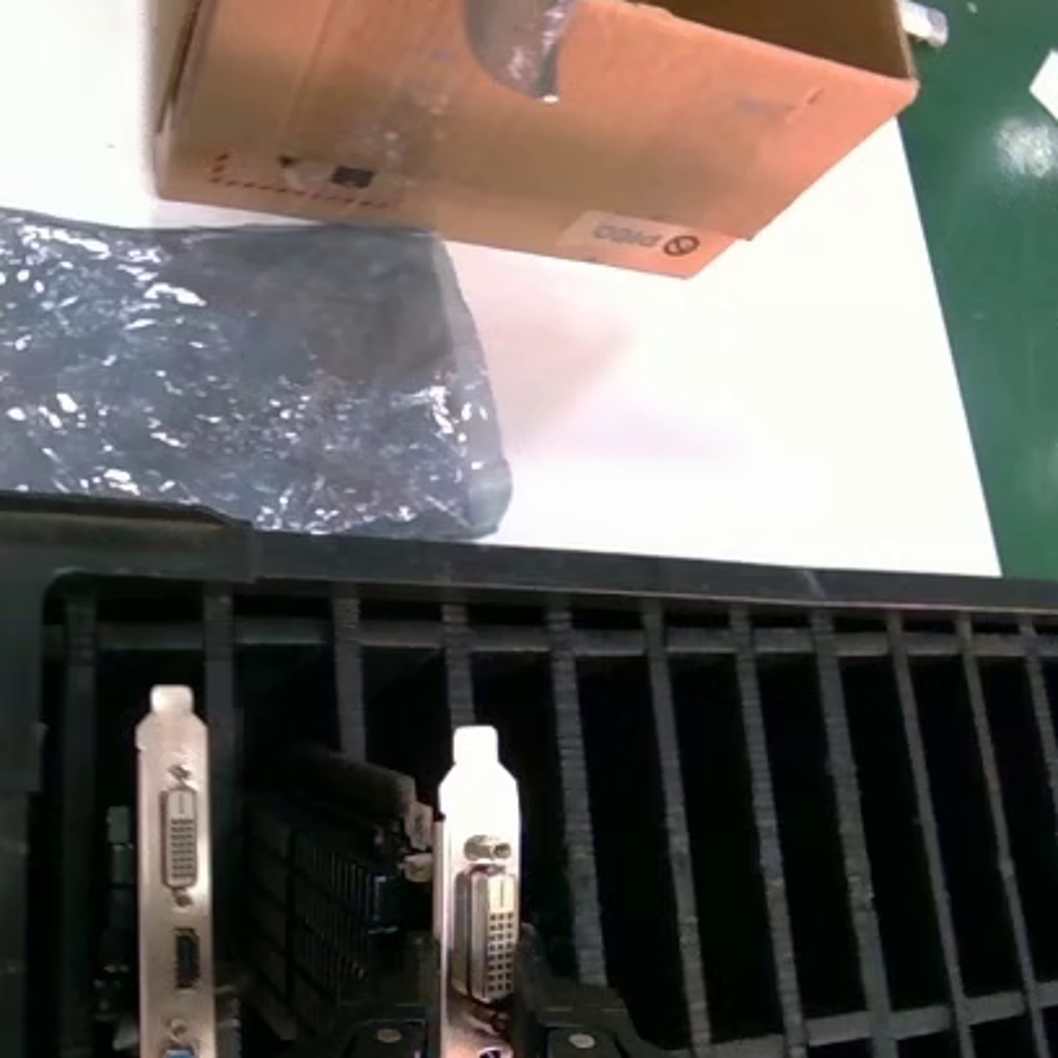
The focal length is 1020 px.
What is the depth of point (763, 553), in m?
0.563
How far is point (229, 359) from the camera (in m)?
0.454
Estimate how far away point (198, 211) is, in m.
0.486
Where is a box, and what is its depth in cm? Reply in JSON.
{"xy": [333, 97], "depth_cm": 41.8}
